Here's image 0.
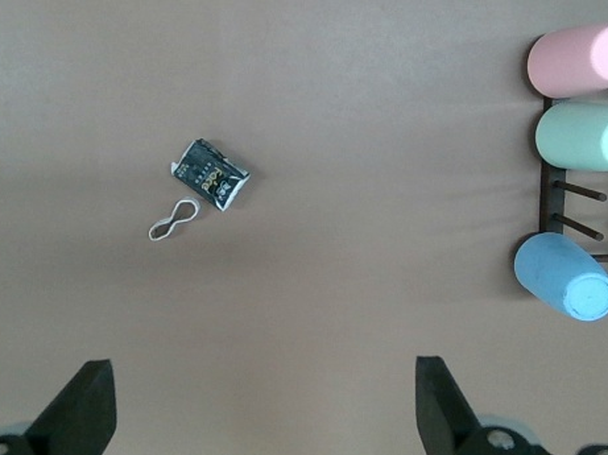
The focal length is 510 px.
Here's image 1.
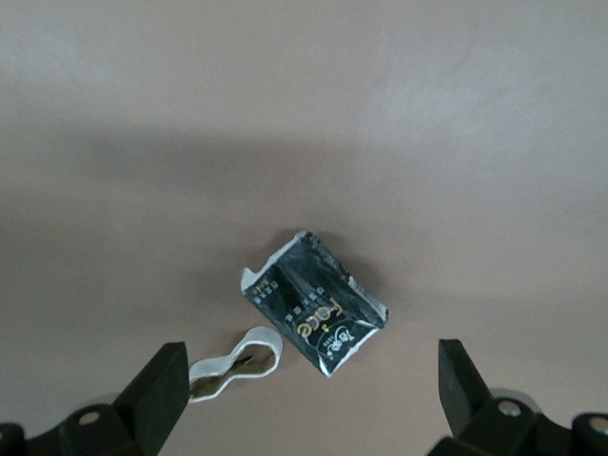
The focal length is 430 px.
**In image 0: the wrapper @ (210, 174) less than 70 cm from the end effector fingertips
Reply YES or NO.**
YES

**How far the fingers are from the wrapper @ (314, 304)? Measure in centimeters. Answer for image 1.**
Approx. 6.8 cm

